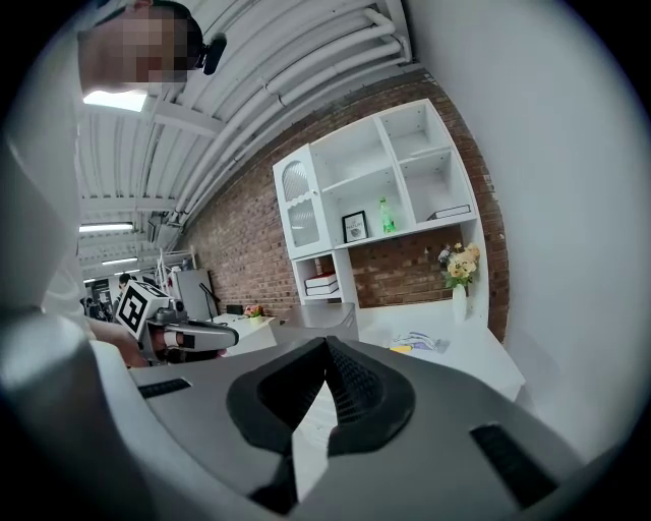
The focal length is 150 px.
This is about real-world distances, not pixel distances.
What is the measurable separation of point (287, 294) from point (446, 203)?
1427 millimetres

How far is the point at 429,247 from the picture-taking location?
2.772ft

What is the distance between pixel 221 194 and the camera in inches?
71.98

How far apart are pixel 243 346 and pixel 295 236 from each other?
0.907 metres

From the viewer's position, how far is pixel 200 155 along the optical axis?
121.3 centimetres

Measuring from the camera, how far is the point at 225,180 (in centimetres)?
174.6

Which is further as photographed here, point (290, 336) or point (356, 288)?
point (356, 288)

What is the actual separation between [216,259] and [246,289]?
0.855m

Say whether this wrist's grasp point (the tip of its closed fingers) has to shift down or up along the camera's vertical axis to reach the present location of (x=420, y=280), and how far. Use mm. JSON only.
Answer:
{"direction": "down", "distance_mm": 61}

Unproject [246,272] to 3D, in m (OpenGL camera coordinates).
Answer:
(-0.946, -0.114, -1.692)

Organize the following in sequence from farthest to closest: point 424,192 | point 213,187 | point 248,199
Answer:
point 213,187
point 248,199
point 424,192

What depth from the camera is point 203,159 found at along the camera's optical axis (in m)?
1.184

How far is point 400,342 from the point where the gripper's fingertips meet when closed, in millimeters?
687

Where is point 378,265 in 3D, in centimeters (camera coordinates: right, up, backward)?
(34.9, -1.7, -100.5)

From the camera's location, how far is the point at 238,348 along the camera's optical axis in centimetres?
96.0

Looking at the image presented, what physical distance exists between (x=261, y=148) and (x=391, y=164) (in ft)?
4.926

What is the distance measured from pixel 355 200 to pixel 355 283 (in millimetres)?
570

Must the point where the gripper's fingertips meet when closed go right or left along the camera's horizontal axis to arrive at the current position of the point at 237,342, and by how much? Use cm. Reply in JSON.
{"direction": "left", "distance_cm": 12.9}

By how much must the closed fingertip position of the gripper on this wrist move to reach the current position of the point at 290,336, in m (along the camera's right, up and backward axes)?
(-0.140, -0.243, -0.468)

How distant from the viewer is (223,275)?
1982mm

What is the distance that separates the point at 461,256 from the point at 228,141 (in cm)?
210.4

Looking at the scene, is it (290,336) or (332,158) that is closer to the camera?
(290,336)

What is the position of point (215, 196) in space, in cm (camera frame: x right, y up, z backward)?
(-168.7, 99.1, -192.1)

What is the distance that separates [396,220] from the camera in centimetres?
85.2

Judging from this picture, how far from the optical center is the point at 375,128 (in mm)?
696

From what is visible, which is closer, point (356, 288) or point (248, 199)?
point (356, 288)

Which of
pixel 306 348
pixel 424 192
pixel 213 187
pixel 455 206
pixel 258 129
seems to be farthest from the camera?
pixel 213 187
